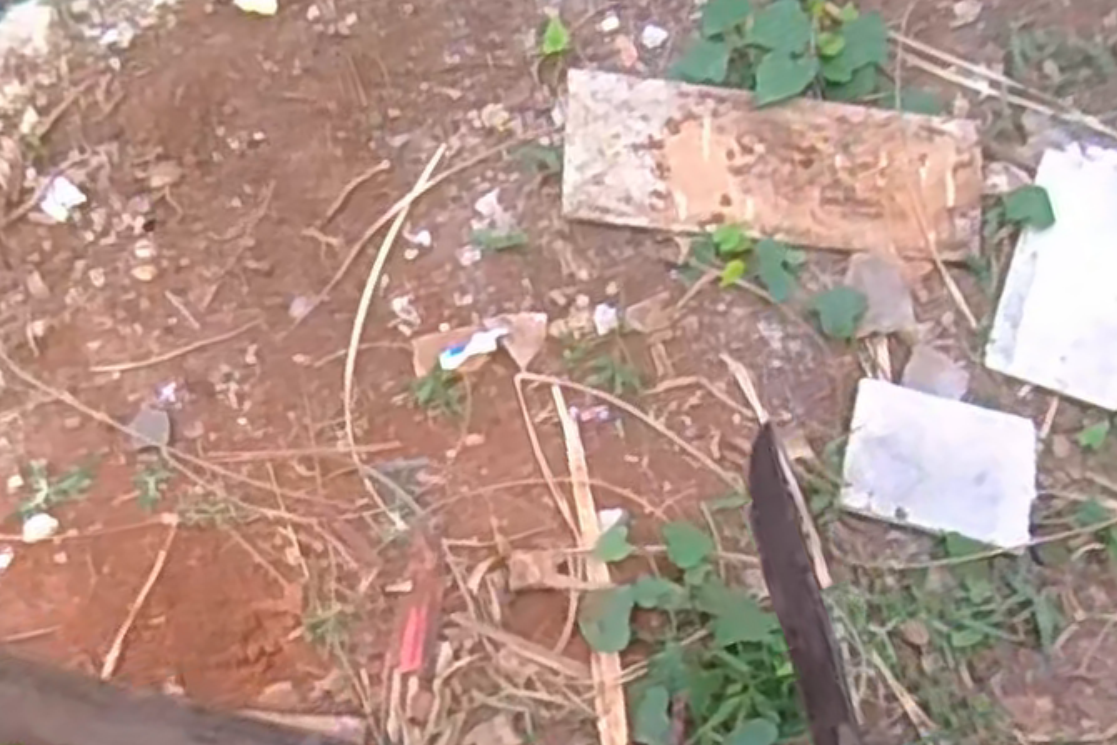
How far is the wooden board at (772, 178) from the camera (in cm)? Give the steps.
Edges: (563, 139), (983, 196)
Real size ~ 37.6 cm
Size in the image = sqrt((983 - 563)**2 + (196 - 139)**2) = 424 px
Focal length ~ 1180 px
Depth = focal length * real size / size in the image = 1180 * 37.6 / 424 = 104.6 cm
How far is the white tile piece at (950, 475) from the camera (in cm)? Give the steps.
Edges: (845, 444), (1035, 491)
Real size ~ 16.2 cm
Size in the image = sqrt((1035 - 845)**2 + (491 - 444)**2) = 196 px
Depth = focal length * real size / size in the image = 1180 * 16.2 / 196 = 97.5 cm
